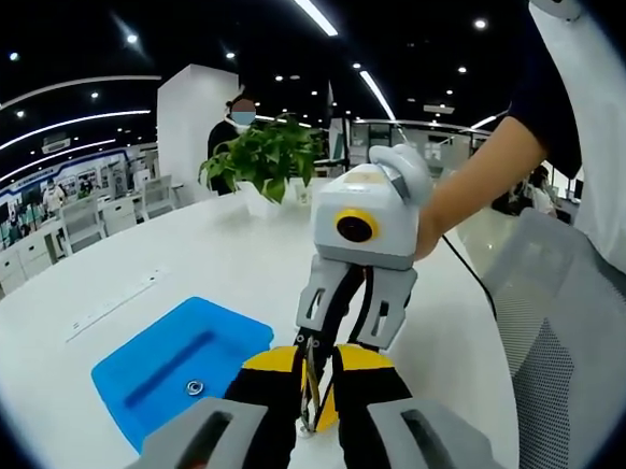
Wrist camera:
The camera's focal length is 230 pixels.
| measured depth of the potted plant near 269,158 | 25 inches |
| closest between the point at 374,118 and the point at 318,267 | The point at 318,267 |
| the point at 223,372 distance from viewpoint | 7 inches |
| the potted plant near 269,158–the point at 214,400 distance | 25 inches |
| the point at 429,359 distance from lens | 8 inches |
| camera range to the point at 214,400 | 2 inches |
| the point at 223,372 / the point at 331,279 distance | 6 inches |
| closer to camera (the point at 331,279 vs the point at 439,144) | The point at 331,279 |
